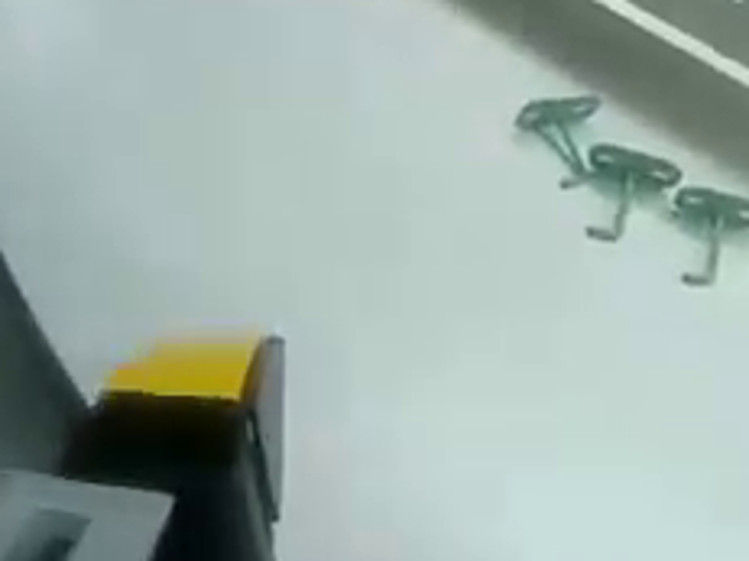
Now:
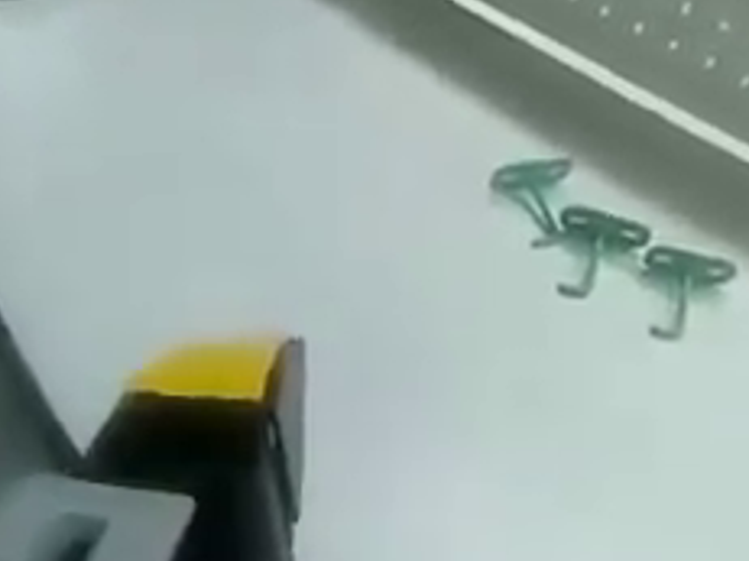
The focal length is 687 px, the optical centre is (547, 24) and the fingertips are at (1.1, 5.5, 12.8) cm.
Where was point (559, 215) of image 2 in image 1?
[587, 154]
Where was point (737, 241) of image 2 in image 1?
out of view
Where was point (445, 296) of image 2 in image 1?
[469, 239]
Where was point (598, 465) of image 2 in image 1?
[627, 415]
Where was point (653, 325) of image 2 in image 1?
[684, 271]
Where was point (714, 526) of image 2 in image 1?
[746, 481]
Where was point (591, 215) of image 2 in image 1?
[620, 153]
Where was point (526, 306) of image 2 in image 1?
[550, 249]
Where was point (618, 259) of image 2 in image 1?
[648, 200]
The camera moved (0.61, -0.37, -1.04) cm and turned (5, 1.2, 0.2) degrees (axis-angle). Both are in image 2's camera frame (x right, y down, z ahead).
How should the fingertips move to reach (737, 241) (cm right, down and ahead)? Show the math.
Match in image 1: out of view, so can't triangulate
Depth by eye ~ 34.7 cm
Right of the camera ~ 10.2 cm
Down from the camera ~ 11.7 cm
From the fingertips = (right, down, depth) - fingertips = (10.2, 11.7, 34.7) - (1.1, 5.5, 12.8) = (9.1, 6.2, 21.9) cm
Is that point where the fingertips would close? no
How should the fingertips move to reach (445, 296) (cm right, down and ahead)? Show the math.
Match in image 1: (469, 239)
Lens distortion: too large to triangulate
Depth by eye ~ 27.7 cm
Right of the camera ~ -4.4 cm
Down from the camera ~ 11.7 cm
From the fingertips = (right, down, depth) - fingertips = (-4.4, 11.7, 27.7) - (1.1, 5.5, 12.8) = (-5.5, 6.2, 14.9) cm
Is that point where the fingertips would close? no
